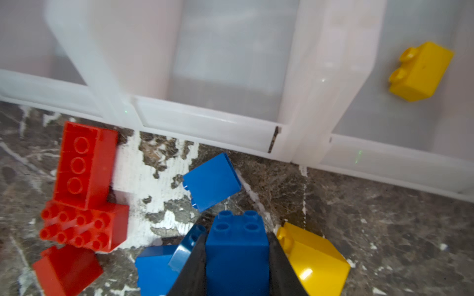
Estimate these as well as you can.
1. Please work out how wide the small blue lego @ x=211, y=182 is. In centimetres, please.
Probably around 4.0 cm.
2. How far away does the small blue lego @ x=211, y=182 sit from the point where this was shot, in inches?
Somewhere near 5.3 in.
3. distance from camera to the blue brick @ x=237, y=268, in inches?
About 2.9 in from the camera.
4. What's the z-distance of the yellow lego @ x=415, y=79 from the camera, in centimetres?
I'd say 11.6 cm.
